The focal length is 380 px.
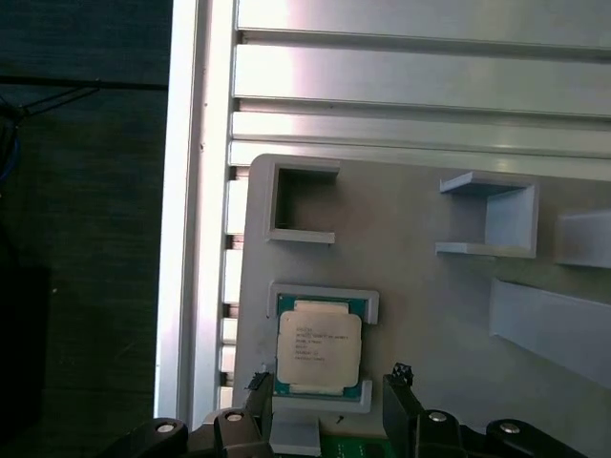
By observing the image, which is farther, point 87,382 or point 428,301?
point 87,382

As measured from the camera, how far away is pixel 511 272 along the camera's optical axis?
0.21 meters

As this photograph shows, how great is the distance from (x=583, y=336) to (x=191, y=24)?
248 mm

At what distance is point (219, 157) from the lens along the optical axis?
0.22 metres

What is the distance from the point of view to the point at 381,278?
21.2 centimetres

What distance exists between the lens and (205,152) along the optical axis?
221mm

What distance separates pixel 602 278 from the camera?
8.39 inches

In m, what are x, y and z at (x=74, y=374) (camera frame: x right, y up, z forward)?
(-0.642, -0.393, 1.047)

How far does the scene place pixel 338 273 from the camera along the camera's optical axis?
21.2 centimetres

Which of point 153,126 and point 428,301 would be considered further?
point 153,126

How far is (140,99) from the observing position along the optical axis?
1056 mm

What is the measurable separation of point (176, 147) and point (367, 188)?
112 mm

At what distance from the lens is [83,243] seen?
105.1cm

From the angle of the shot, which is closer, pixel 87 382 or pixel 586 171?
pixel 586 171

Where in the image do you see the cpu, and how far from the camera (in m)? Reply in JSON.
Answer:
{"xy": [320, 348], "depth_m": 0.197}

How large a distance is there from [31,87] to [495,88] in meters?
1.18

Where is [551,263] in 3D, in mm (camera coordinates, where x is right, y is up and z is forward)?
(140, -17, 213)

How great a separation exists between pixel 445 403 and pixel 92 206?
43.00 inches
